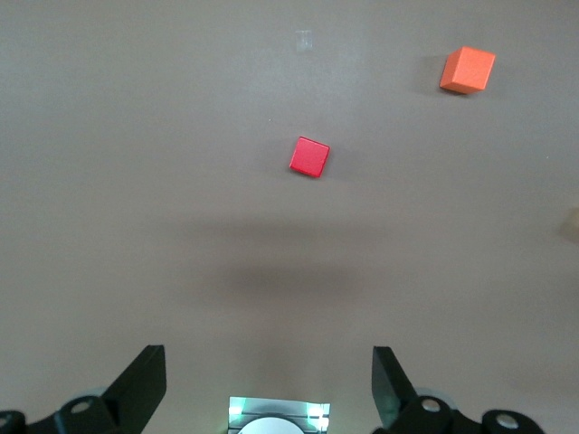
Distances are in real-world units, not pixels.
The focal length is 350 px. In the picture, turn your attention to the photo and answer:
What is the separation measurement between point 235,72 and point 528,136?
478mm

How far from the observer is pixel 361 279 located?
620mm

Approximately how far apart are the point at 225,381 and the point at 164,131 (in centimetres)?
47.3

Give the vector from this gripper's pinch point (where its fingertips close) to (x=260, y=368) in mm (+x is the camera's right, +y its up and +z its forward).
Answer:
(-51, -218, 500)

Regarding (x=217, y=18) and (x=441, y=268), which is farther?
(x=441, y=268)

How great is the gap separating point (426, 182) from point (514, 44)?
240 mm

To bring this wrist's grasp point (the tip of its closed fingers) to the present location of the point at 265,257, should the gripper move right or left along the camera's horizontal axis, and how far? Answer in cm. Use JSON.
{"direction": "left", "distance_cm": 3.6}

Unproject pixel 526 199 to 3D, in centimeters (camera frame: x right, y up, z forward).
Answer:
(39.4, 3.6, 58.3)

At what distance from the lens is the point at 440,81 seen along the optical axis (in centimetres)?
54.3

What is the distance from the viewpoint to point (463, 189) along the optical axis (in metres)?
0.580

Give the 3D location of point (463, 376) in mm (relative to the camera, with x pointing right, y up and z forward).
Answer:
(327, -297, 662)

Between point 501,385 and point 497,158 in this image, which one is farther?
point 501,385

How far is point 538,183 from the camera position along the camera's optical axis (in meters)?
0.576

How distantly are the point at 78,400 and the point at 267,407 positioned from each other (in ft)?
2.165

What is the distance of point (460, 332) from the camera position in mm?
641

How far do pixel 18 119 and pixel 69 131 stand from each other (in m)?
0.082

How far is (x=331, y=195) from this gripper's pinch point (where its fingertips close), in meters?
0.442

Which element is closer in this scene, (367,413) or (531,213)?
(531,213)

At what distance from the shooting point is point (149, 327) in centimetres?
64.8

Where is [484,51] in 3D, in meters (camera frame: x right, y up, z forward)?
(0.277, 0.244, 0.500)

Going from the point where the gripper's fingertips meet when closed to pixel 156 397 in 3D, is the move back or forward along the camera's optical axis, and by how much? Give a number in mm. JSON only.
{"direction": "back", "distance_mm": 23}

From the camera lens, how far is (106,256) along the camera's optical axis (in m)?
0.616

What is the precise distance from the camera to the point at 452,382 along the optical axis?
0.665m

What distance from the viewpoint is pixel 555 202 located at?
583mm

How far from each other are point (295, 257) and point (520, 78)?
0.457 metres
